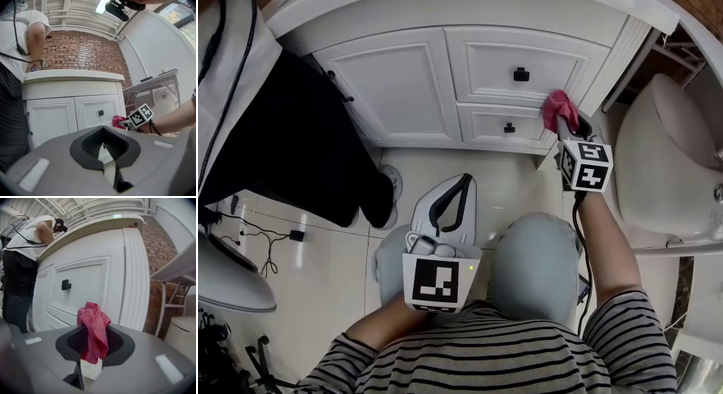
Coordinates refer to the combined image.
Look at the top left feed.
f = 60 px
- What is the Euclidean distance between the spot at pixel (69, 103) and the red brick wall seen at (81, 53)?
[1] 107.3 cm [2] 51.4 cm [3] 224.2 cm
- [1] 107.3 cm
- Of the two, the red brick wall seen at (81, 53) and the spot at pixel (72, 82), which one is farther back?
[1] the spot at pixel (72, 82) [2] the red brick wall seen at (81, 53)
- [2] the red brick wall seen at (81, 53)
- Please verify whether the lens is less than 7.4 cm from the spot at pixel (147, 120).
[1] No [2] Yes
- [1] No
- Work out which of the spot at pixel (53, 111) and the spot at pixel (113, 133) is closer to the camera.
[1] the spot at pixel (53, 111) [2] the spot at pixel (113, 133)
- [2] the spot at pixel (113, 133)
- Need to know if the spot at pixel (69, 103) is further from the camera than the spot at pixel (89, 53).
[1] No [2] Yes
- [1] No
